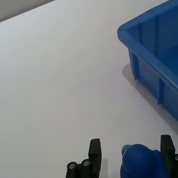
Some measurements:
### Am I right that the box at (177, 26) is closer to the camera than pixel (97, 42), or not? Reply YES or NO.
YES

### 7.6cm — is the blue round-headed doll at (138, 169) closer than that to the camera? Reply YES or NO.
NO

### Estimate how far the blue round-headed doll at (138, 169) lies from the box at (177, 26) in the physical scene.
approx. 175mm

